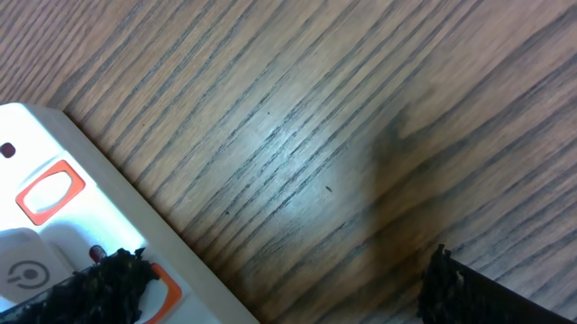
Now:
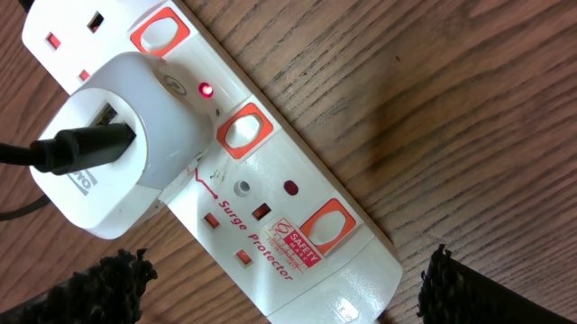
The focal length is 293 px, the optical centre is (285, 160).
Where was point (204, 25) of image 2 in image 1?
[116, 167]
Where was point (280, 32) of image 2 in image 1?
[196, 169]
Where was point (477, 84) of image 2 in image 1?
[426, 212]
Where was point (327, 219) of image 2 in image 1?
out of view
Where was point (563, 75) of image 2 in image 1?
[524, 195]
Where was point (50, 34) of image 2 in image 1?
out of view
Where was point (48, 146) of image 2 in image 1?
moved
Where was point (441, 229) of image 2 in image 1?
out of view
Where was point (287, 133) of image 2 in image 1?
[199, 298]
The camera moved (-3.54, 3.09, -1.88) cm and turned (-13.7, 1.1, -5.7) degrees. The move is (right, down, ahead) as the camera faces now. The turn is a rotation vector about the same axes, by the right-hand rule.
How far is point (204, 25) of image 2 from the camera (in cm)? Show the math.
In image 1: (116, 167)
Lens distortion: small
Corrected for the turn = (116, 167) rotated by (13.7, -1.1, 5.7) degrees = (107, 78)
Disparity in x = 107 - 204 = -97 px
Pixels from centre = 107 - 285 = -178 px
Depth = (focal length * move right - pixels from centre * move ahead) / disparity = (293 * (-3.54) - (-178) * (-1.88)) / (-97) = (-1037.22 - 334.64) / (-97) = -1371.86 / (-97) = 14.1 cm
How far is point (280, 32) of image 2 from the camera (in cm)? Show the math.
In image 1: (196, 169)
Lens distortion: small
Corrected for the turn = (196, 169) rotated by (13.7, -1.1, 5.7) degrees = (191, 88)
Disparity in x = 191 - 280 = -89 px
Pixels from centre = 191 - 285 = -94 px
Depth = (focal length * move right - pixels from centre * move ahead) / disparity = (293 * (-3.54) - (-94) * (-1.88)) / (-89) = (-1037.22 - 176.72) / (-89) = -1213.94 / (-89) = 13.6 cm
